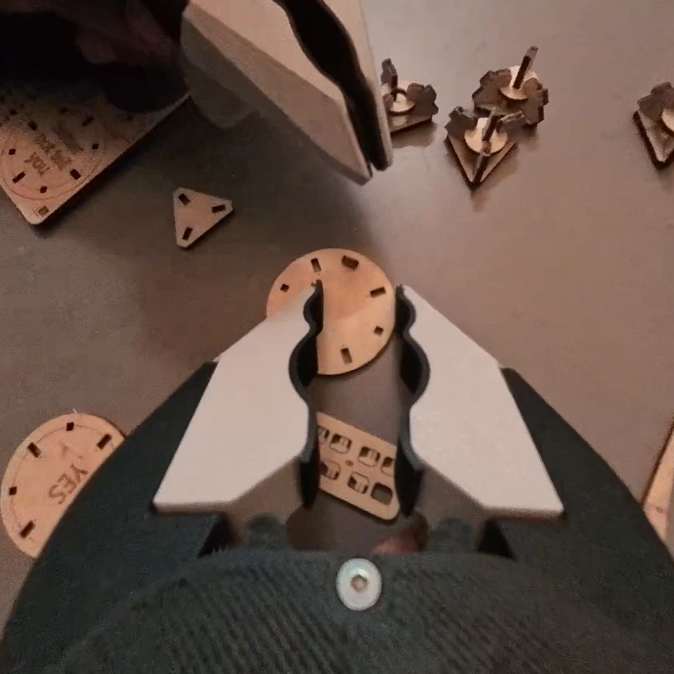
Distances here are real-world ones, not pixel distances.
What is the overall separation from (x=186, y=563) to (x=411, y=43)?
22.1cm

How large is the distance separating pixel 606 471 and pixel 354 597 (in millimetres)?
50

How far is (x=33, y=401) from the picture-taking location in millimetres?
168

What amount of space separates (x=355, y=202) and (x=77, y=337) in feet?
0.437

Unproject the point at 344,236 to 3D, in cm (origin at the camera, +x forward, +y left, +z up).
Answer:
(16.3, -0.4, 4.4)

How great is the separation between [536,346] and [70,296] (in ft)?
0.652

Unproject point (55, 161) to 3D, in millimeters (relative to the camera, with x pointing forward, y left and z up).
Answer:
(185, 132, 84)

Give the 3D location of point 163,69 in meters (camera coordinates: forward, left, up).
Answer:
(0.187, 0.084, 0.132)

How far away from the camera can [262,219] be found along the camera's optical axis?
0.170m

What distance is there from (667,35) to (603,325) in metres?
0.144

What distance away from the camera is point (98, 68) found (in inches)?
7.66

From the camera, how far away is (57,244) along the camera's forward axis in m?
0.181

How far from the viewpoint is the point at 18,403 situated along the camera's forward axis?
0.168 m

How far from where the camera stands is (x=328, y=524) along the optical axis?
0.467 feet

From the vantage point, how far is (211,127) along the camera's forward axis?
183 millimetres

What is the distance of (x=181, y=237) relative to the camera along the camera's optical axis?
0.559 feet

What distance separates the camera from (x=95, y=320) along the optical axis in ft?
0.562
